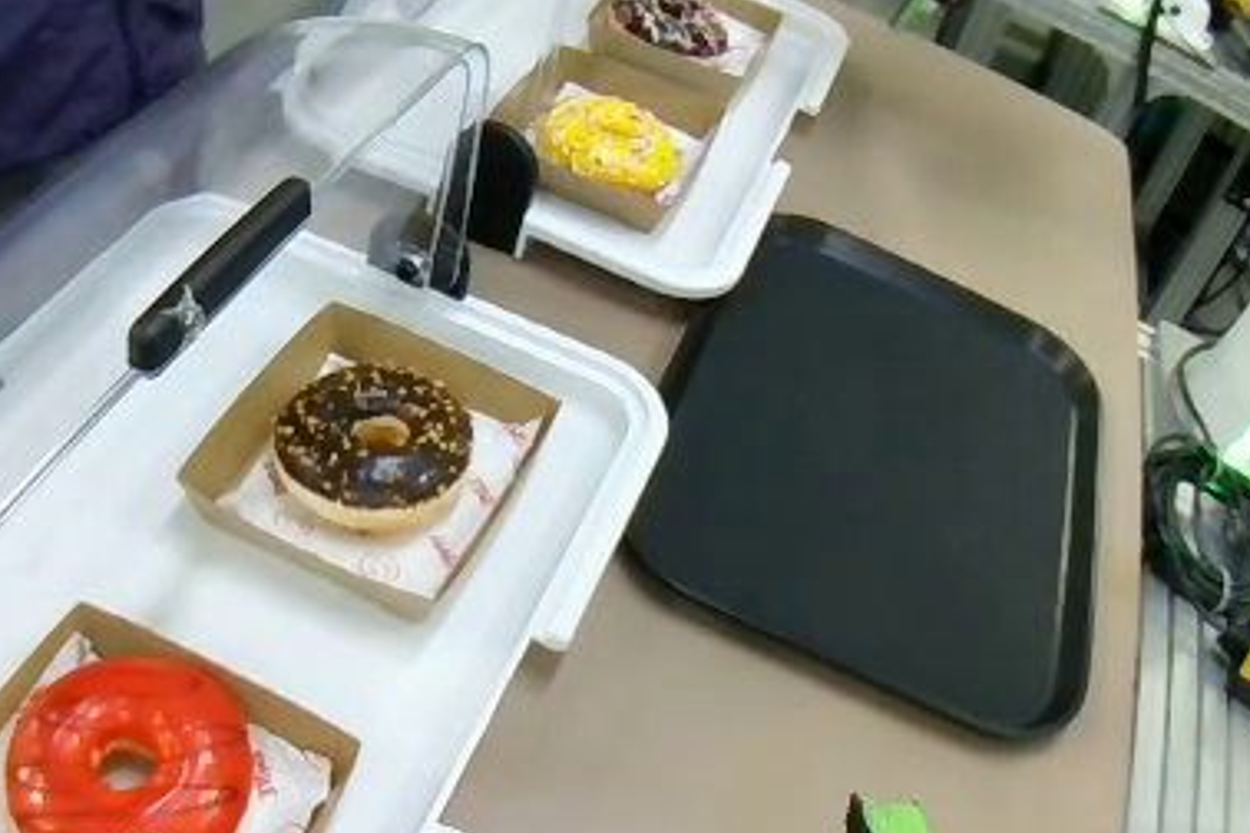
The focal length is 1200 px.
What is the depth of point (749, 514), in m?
0.601
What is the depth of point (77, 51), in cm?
64.0
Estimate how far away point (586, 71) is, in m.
0.837
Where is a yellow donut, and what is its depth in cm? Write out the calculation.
Position in the image: (606, 140)
Edges: (542, 120), (679, 159)
Size in the image = sqrt((679 - 542)**2 + (159 - 120)**2) = 142 px
Real size ~ 9.1 cm
Depth = focal length * real size / size in the image = 1200 * 9.1 / 142 = 76.9 cm
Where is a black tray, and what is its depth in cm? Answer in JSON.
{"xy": [871, 490], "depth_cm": 62.3}
